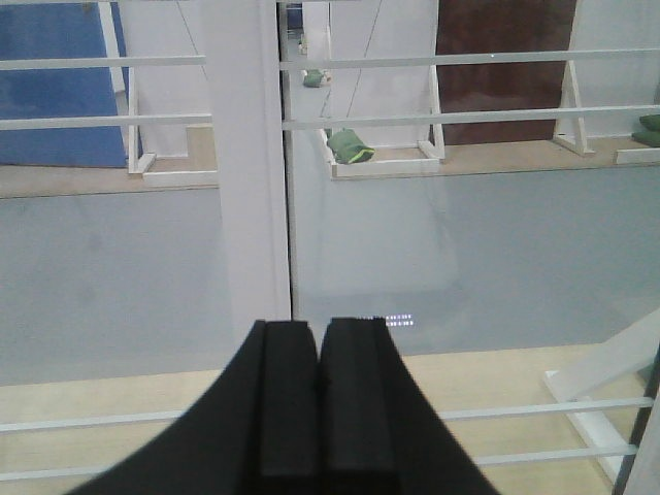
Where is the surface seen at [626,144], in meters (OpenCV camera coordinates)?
(0.371, -0.096, 0.614)

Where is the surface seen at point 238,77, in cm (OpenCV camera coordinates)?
(-7.9, -14.9, 51.8)

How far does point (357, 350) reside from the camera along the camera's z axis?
0.097m

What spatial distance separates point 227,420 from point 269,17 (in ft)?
1.565

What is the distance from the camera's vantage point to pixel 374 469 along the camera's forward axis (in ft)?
0.239

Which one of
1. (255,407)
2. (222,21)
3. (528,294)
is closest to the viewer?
(255,407)

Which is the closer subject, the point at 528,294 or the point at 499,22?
the point at 499,22

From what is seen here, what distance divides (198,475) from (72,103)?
586 mm

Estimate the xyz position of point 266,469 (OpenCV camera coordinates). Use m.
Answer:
(-0.007, 0.035, 0.072)

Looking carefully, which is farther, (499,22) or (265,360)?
(499,22)

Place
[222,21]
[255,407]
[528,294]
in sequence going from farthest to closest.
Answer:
1. [528,294]
2. [222,21]
3. [255,407]

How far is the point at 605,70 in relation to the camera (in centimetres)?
57.2

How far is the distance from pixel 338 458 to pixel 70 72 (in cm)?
62.0

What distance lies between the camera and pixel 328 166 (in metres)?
0.591

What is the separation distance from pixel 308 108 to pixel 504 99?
222mm

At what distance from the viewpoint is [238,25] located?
19.60 inches

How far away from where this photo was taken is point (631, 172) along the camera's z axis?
0.632 metres

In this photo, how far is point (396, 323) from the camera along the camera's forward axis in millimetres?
704

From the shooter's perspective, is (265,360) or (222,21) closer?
(265,360)

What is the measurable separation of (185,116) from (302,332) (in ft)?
1.596

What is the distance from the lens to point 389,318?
2.290 ft

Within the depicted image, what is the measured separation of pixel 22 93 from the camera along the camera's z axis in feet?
1.893

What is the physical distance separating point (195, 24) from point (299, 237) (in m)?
0.265
